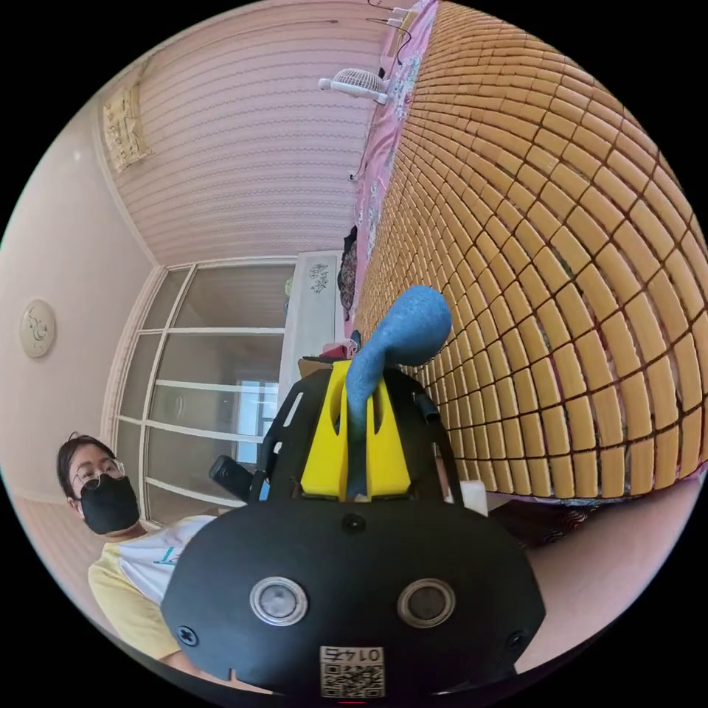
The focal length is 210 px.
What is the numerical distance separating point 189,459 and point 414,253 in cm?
228.6

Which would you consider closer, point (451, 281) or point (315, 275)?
point (451, 281)

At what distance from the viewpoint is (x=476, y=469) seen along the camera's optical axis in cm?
21.5

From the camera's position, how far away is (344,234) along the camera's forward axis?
2.100 m

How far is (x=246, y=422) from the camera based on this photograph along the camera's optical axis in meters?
1.653

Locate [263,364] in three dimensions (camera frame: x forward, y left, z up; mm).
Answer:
(1868, 880, -42)

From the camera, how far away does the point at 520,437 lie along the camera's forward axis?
16.0cm

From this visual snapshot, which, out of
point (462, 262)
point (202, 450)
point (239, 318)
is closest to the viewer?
point (462, 262)

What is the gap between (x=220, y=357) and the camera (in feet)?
5.984

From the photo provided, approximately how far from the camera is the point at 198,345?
1823 mm

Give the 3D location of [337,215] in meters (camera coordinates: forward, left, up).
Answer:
(1.875, 0.188, 1.535)

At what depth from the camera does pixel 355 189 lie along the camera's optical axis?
1.586 metres

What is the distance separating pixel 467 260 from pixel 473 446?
0.816ft

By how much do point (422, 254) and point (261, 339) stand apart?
190.3 centimetres

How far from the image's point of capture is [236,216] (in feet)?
5.551

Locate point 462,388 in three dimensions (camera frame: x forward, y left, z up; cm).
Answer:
(26.0, -14.9, -3.8)

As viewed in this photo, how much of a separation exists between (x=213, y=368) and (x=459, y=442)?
2.172 m

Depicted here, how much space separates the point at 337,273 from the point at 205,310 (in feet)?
5.273

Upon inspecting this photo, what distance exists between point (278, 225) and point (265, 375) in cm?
163.6

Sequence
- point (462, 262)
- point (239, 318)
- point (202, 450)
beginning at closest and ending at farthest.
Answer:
point (462, 262) → point (202, 450) → point (239, 318)

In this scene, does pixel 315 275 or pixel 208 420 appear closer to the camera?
pixel 208 420

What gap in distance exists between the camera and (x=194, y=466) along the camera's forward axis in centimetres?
141.1

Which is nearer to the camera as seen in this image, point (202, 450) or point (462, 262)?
point (462, 262)
